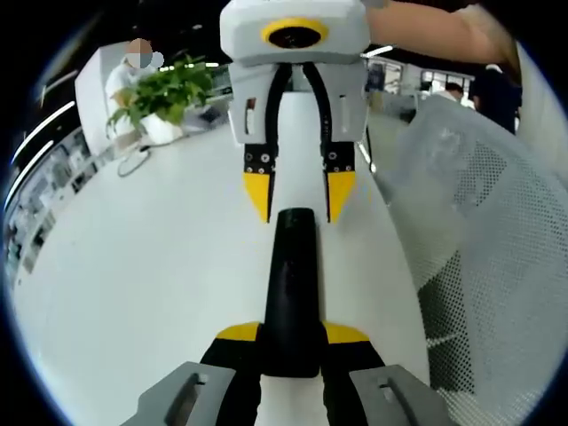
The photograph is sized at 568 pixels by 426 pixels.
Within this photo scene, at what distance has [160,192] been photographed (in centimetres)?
26.8

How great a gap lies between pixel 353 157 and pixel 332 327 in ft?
0.375

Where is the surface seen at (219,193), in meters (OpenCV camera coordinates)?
(-0.103, -0.050, 0.244)

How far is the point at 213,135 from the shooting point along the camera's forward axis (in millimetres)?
451

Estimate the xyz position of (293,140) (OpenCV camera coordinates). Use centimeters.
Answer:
(-0.1, -18.2, 35.9)

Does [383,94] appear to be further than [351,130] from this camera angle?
Yes

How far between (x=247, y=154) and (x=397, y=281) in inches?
6.32

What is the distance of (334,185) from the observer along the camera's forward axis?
0.139 metres

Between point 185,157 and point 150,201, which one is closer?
point 150,201

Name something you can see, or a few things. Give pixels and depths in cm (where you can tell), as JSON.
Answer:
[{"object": "white table", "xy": [133, 294]}, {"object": "black remote control", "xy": [290, 288], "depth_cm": 13.6}]

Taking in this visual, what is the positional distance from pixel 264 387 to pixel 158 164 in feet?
1.638

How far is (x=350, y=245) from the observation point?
173mm

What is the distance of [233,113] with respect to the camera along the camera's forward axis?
4.38 inches

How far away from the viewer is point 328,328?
88 mm

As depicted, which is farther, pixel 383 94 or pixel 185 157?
pixel 383 94

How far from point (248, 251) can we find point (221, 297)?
0.052 meters

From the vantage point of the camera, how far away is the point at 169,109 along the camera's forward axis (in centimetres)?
38.0

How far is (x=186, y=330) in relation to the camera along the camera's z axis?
12.0 cm
